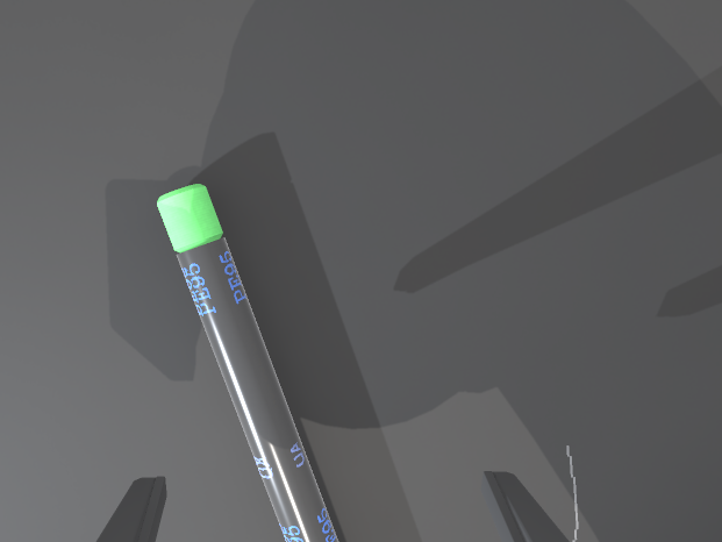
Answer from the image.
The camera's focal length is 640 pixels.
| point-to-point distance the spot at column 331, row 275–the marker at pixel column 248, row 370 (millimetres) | 29 |
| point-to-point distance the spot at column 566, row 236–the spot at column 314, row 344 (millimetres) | 62 |
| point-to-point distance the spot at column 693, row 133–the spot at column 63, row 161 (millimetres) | 140 |
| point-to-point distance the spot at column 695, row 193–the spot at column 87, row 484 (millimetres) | 155 |
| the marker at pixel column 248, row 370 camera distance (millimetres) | 136 |
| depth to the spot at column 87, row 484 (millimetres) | 149 |
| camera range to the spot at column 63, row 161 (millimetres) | 140 |
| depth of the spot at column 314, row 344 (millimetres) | 148 |
